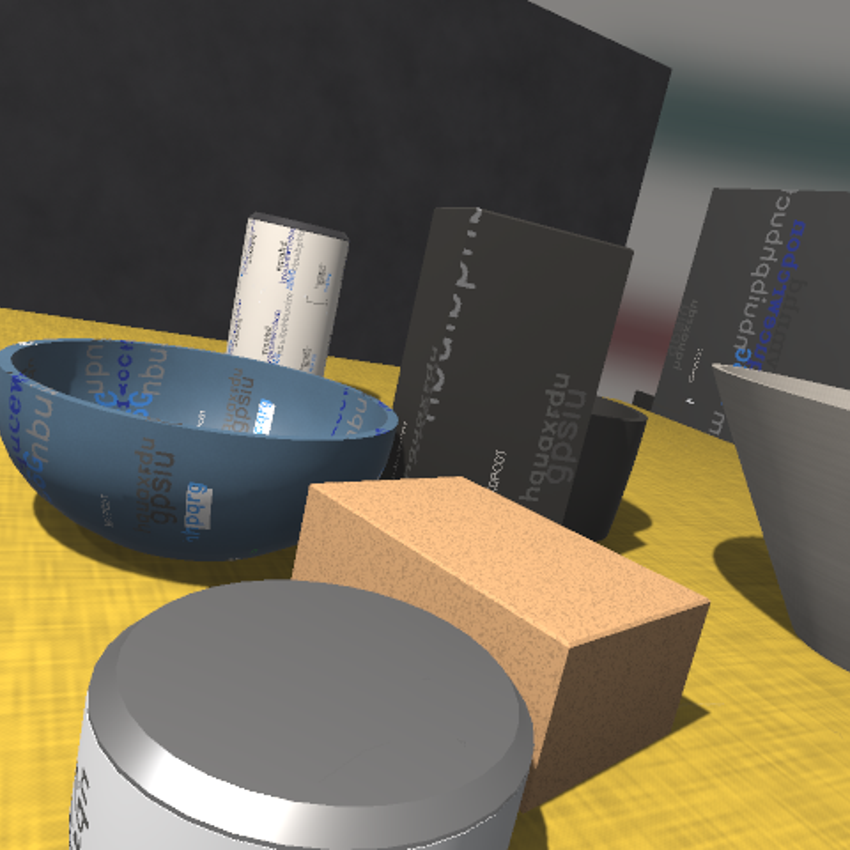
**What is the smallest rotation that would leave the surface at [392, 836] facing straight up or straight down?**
46°

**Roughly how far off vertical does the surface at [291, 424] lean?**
19°

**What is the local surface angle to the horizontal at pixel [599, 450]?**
88°

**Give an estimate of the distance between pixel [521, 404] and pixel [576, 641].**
5.4 inches

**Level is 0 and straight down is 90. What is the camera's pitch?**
12°

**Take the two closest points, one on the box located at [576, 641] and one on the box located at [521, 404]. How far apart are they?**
0.4 inches

